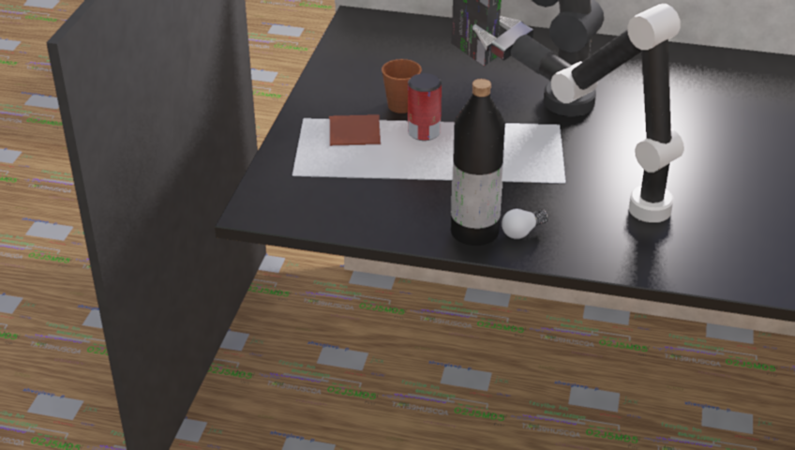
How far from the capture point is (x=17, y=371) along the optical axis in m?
3.137

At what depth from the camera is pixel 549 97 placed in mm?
2565

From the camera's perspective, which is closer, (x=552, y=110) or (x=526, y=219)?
(x=526, y=219)

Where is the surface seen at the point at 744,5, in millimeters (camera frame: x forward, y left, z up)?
(2720, -758, 480)

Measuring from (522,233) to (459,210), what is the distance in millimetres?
123

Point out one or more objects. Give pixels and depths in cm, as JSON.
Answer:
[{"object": "bottle", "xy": [477, 169], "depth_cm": 212.9}, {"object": "tile", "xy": [354, 130], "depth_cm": 251.4}]

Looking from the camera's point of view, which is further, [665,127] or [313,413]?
[313,413]

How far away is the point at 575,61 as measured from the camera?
8.226 ft

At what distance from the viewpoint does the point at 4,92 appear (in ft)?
13.733

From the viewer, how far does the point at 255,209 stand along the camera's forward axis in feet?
7.602

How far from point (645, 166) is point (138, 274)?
1.068 meters

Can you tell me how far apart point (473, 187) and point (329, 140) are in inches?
17.35

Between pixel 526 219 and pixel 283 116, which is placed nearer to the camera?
pixel 526 219

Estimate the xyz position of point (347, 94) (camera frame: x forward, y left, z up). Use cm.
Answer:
(263.6, 10.6, 27.7)

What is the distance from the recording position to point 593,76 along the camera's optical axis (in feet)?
7.477

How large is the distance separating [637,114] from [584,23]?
0.822ft

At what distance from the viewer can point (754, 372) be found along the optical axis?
3131 mm

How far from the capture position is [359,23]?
9.440ft
